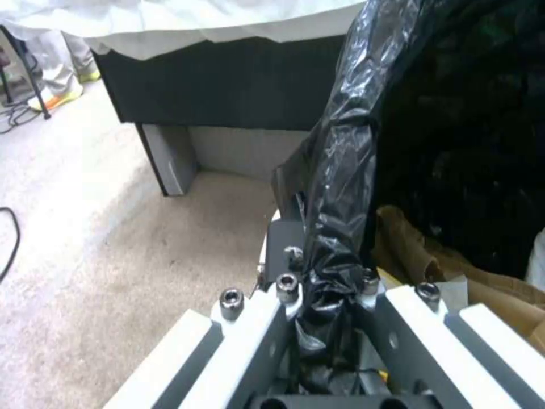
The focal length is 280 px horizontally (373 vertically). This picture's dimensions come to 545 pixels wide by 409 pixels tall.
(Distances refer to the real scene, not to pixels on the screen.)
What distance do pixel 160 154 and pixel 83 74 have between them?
136.4 centimetres

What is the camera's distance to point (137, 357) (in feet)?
1.57

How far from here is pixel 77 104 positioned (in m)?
1.48

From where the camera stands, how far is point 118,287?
23.33 inches

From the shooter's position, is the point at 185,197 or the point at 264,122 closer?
the point at 264,122

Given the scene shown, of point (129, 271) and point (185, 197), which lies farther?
point (185, 197)

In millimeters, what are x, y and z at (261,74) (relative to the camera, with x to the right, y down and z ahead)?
(-13, -160, 449)

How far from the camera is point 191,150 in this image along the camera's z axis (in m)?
0.79

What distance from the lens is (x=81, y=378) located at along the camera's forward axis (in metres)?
0.47

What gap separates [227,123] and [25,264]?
2.012 ft

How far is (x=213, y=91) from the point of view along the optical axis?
50.7 centimetres

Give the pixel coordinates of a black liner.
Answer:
(347, 148)

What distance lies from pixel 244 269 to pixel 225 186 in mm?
249

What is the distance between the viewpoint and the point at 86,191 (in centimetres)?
88.9

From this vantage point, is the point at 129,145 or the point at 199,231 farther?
the point at 129,145

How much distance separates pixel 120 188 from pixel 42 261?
244 mm

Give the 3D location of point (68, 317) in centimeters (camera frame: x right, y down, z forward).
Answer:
(-40.9, 17.0, 56.6)

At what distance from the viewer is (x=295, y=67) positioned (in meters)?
0.42
